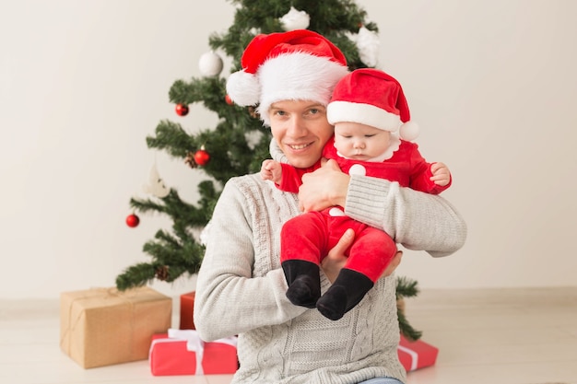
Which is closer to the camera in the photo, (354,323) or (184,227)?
(354,323)

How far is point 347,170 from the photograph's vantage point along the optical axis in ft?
5.02

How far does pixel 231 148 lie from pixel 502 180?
168 cm

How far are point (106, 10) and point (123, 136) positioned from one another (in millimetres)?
561

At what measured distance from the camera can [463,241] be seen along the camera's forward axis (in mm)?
1496

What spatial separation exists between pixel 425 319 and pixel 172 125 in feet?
5.46

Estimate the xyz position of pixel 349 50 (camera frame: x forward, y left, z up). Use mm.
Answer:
(2318, -211, 489)

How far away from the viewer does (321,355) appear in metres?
1.53

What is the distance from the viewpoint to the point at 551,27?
3533 millimetres

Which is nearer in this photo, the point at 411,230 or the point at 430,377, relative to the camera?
the point at 411,230

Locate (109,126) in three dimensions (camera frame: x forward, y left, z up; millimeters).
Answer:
(3045, 811, 296)

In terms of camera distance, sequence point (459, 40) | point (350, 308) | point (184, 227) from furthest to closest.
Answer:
point (459, 40)
point (184, 227)
point (350, 308)

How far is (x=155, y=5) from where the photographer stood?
119 inches

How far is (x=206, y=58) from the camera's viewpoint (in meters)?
2.49

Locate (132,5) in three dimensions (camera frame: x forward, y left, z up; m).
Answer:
(3.01, 0.70, 0.83)

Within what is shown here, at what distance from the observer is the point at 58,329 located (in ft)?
9.83

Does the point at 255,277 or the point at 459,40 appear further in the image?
the point at 459,40

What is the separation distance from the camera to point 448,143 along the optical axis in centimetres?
345

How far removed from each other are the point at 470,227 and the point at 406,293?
1.09m

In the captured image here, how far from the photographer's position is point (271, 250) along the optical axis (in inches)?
61.2

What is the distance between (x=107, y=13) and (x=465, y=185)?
1.95 meters

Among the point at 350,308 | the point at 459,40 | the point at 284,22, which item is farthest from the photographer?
the point at 459,40

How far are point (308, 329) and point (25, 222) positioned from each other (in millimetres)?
1945
